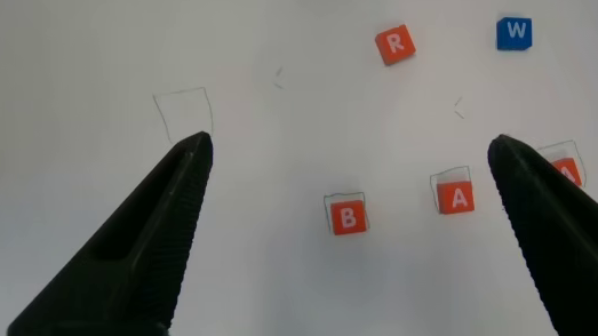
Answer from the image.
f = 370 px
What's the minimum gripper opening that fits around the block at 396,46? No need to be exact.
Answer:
Close to 34 millimeters.
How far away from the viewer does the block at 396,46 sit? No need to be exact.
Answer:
The camera is 359 millimeters from the block at 396,46.
